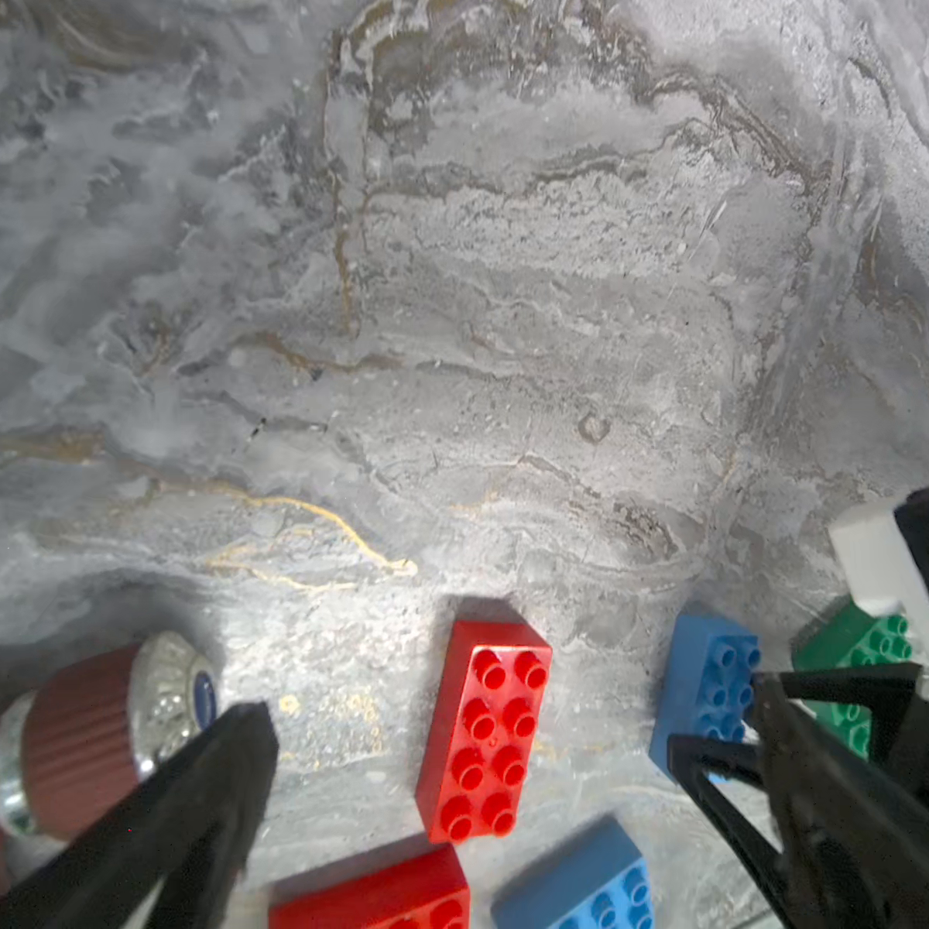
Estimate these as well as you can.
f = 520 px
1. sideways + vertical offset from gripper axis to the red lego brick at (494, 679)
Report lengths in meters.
left 0.007 m; down 0.056 m
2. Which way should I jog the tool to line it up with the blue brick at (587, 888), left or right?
right
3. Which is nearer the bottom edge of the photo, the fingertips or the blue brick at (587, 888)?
the blue brick at (587, 888)
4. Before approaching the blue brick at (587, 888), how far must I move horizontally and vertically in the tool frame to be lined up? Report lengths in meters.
right 0.029 m; down 0.159 m
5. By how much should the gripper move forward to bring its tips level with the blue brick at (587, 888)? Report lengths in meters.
0.049 m
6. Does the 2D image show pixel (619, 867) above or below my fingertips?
below
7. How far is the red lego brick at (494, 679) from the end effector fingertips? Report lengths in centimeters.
8.1 cm
